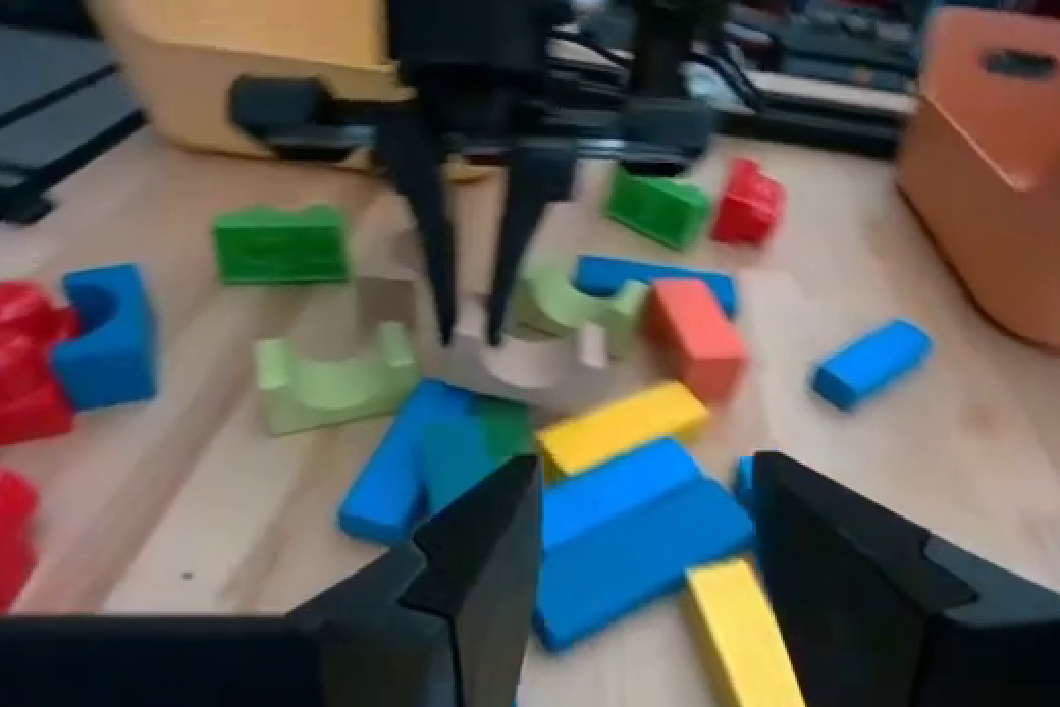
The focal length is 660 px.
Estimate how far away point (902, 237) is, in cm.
46.5
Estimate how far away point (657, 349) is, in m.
0.34
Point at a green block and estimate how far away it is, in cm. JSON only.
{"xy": [280, 247], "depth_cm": 33.6}
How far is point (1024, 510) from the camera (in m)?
0.29
